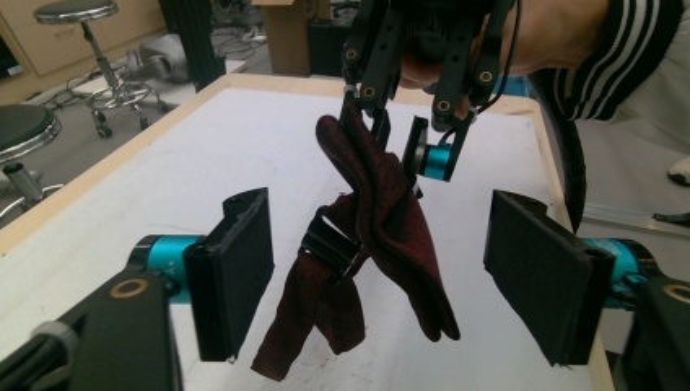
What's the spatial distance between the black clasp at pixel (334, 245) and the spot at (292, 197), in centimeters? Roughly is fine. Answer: 28 cm
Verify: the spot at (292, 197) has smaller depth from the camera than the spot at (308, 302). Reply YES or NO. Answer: NO
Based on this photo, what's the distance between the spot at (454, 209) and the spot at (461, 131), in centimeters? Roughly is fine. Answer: 21 cm
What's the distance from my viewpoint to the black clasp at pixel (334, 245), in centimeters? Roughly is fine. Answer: 12 cm
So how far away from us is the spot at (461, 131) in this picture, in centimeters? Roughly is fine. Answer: 16 cm
